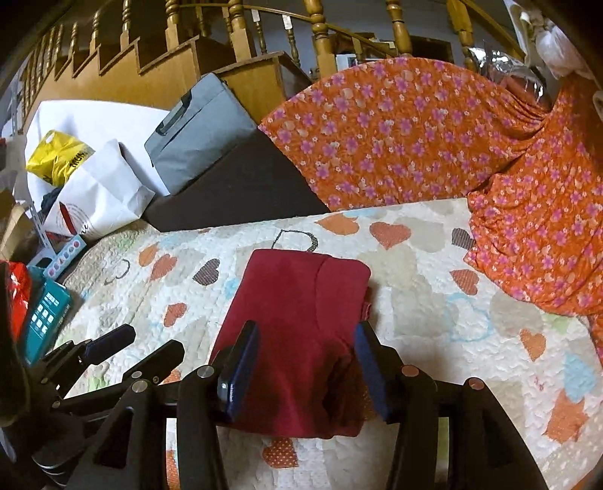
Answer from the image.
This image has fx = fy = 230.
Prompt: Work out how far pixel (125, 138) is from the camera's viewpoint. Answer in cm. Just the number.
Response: 61.9

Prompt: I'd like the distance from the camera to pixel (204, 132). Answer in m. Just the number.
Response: 0.544

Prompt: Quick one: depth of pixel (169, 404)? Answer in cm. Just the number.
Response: 6.4

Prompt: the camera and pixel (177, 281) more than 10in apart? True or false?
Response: True.

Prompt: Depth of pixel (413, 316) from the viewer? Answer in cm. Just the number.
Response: 30.9

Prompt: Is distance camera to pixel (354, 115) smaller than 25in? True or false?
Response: True.

